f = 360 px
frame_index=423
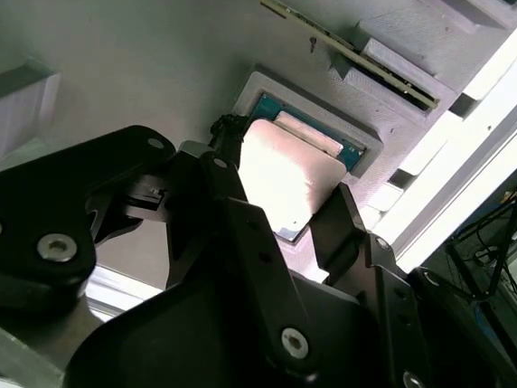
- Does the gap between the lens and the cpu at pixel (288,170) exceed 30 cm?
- no
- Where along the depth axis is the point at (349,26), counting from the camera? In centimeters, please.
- The camera is 12.7 cm from the point at (349,26).
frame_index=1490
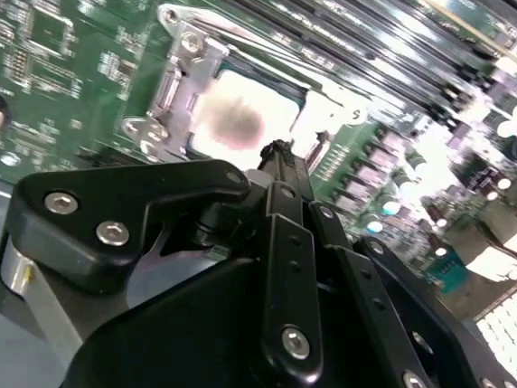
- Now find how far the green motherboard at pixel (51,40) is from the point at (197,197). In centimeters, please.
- Around 11.4 cm.
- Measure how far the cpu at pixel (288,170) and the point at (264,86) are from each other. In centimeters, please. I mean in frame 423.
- That's roughly 3.4 cm.
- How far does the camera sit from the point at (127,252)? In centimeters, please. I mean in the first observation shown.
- 19.1 cm or so.
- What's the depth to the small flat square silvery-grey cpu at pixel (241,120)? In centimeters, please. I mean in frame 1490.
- It's about 16.7 cm away.
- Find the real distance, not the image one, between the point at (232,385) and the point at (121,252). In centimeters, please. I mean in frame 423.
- Approximately 14.7 cm.
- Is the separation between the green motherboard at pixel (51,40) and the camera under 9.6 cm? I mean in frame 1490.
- no
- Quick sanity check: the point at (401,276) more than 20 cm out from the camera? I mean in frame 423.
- no
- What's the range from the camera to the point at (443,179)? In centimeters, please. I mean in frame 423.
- Around 16.6 cm.
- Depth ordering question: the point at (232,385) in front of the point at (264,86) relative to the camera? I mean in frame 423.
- yes
